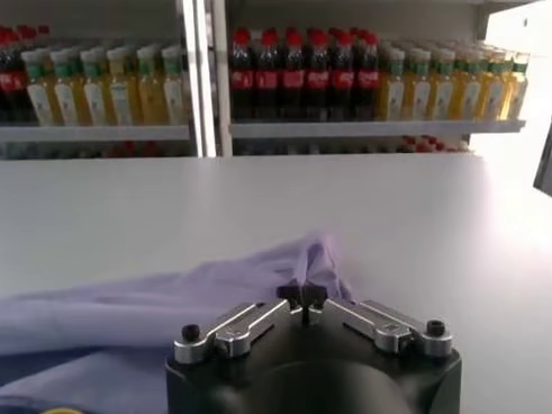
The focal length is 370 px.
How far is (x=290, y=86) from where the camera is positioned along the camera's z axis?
1041 mm

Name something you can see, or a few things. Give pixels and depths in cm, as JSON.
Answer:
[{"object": "cloth", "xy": [267, 270], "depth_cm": 30.0}]

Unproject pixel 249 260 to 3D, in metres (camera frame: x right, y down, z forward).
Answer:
(-0.022, 0.044, 0.310)

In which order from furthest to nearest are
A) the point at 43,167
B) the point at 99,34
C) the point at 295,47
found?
1. the point at 99,34
2. the point at 295,47
3. the point at 43,167

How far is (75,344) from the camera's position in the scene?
24.4 centimetres

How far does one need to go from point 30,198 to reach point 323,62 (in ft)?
2.649

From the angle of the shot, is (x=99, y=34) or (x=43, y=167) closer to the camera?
(x=43, y=167)

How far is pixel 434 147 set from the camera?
1233mm

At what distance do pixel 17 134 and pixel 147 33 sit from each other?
1.760 feet

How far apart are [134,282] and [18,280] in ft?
0.318

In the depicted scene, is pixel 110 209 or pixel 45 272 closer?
pixel 45 272

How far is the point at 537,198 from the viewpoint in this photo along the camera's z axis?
0.428m

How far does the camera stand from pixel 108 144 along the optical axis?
4.208ft

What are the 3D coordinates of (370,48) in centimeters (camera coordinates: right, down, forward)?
(25.7, -42.9, 100.5)

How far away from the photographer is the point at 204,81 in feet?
2.991

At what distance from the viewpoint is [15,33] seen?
106.2 cm

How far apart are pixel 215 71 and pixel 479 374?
86.4 cm

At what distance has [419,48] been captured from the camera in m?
1.070
